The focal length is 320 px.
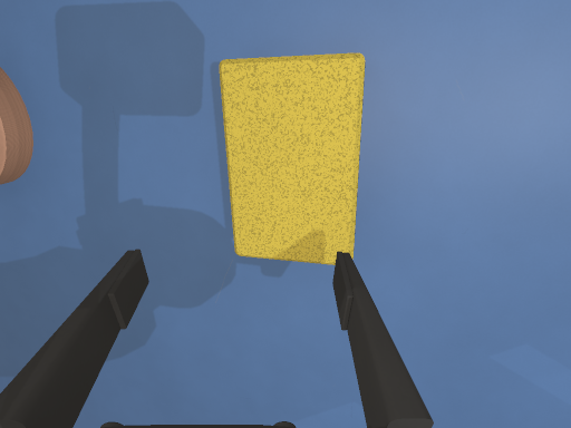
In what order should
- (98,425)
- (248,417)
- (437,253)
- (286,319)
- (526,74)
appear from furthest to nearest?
(98,425) → (248,417) → (286,319) → (437,253) → (526,74)

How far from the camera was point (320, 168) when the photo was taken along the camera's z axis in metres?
0.142

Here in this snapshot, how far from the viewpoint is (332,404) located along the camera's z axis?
226 millimetres

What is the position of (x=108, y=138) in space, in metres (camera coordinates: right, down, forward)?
(-0.107, -0.045, 0.192)

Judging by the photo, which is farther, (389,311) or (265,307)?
(265,307)

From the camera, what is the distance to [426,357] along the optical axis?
0.638ft

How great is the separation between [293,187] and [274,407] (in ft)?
0.603

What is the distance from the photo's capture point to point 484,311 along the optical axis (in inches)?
6.91

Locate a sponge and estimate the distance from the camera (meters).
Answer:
[293,154], 0.142 meters

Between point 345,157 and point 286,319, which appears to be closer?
point 345,157

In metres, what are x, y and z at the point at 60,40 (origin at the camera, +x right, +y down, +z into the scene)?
(-0.125, -0.097, 0.177)

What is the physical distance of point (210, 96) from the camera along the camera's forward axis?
0.169 metres

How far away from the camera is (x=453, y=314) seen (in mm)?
181

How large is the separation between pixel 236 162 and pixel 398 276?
0.110 meters

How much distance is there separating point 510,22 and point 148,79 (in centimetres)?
17.2

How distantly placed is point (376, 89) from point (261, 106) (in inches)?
2.19

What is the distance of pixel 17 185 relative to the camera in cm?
22.2

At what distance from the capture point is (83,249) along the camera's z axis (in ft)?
0.751
